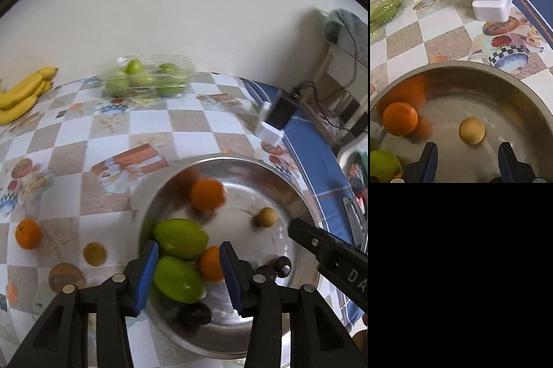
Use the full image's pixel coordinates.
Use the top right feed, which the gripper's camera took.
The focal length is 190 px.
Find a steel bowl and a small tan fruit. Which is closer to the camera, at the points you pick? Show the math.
Steel bowl: at (548, 115), depth ≈ 15.1 cm
Small tan fruit: at (472, 131), depth ≈ 17.6 cm
Depths: 15.1 < 17.6
Closer to the camera: steel bowl
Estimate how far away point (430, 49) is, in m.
0.263
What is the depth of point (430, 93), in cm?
22.0
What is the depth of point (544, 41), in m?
0.218
